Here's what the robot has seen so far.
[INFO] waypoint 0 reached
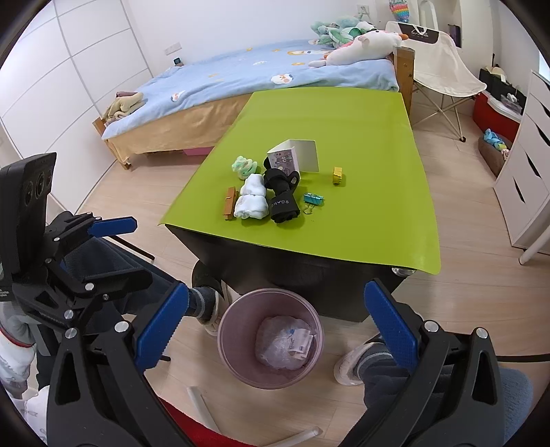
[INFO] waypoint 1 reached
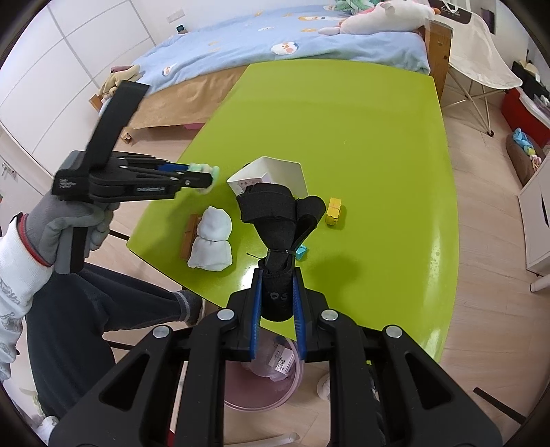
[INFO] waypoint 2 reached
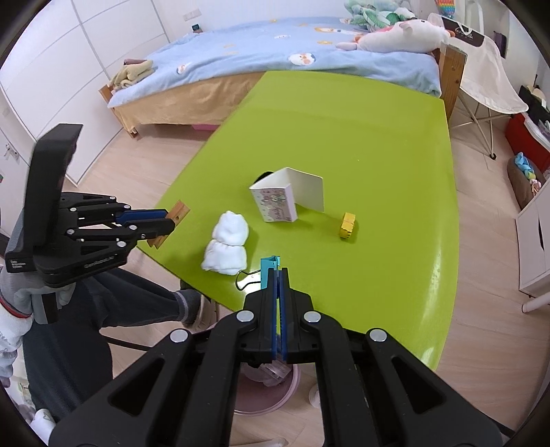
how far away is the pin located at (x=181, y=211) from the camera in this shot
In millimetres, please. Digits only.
207
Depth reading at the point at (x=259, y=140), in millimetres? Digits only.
345
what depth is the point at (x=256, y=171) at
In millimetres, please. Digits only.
307
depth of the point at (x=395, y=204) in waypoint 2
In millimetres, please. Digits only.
239
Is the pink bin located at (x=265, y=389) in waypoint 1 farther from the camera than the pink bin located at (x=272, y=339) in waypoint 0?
No
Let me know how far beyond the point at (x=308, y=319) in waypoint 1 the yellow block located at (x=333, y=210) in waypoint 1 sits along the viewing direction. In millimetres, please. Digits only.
129
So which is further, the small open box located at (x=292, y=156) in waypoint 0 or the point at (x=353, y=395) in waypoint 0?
point at (x=353, y=395) in waypoint 0
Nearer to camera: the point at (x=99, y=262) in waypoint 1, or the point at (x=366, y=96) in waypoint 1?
point at (x=366, y=96) in waypoint 1
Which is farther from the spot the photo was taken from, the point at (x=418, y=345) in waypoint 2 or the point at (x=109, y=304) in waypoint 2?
point at (x=109, y=304) in waypoint 2
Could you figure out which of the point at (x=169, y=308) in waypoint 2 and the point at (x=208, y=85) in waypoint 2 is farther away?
point at (x=208, y=85) in waypoint 2
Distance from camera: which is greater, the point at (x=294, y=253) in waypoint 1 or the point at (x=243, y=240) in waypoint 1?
point at (x=243, y=240) in waypoint 1
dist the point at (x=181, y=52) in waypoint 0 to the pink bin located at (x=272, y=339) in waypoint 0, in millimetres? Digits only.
2510
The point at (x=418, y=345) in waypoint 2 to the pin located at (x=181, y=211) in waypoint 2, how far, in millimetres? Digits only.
288
